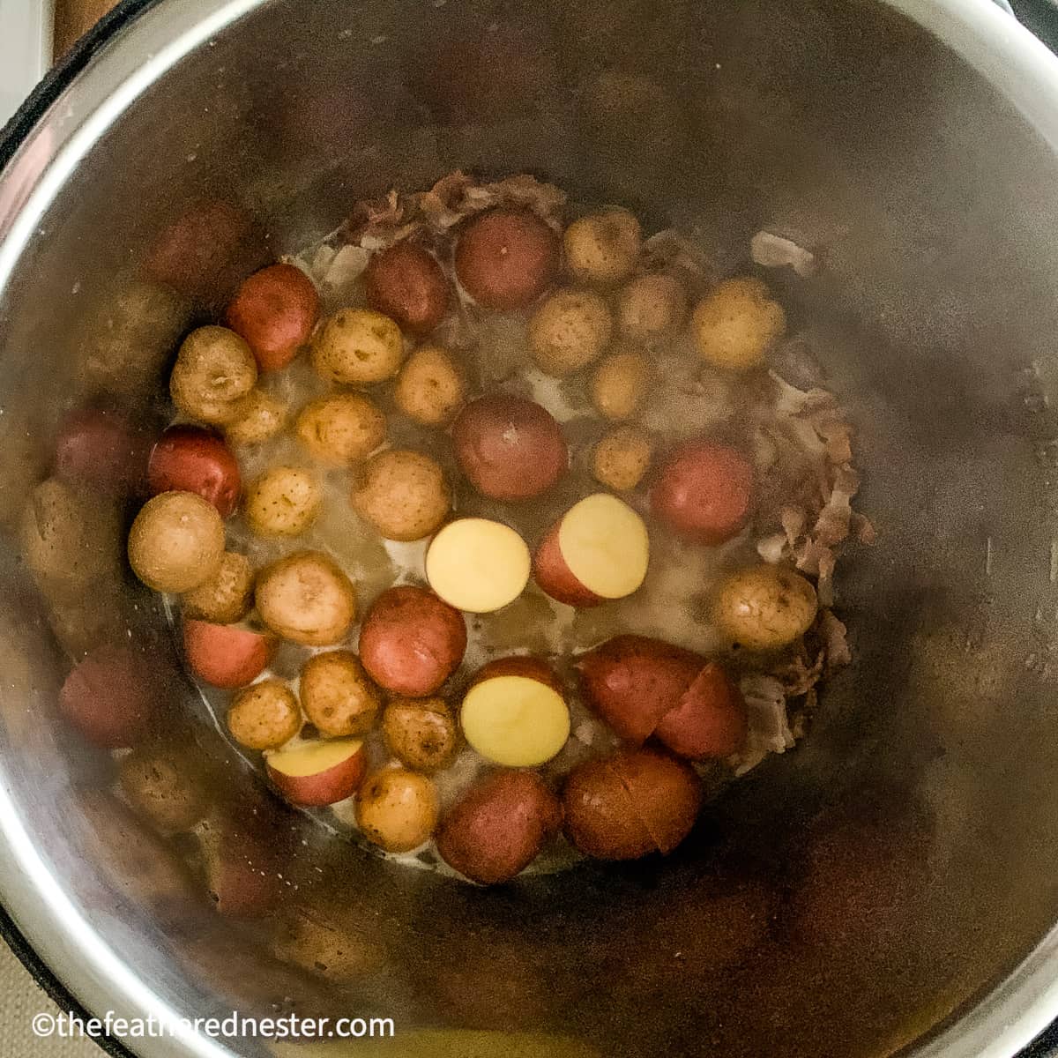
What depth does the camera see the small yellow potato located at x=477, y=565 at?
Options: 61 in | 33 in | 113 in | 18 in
18 in
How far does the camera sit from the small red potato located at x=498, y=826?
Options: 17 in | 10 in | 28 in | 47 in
17 in
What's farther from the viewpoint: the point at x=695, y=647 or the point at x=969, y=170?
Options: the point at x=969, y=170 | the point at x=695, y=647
the point at x=695, y=647
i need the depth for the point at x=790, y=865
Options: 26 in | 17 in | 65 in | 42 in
17 in
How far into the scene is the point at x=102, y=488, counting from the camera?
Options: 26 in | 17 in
17 in
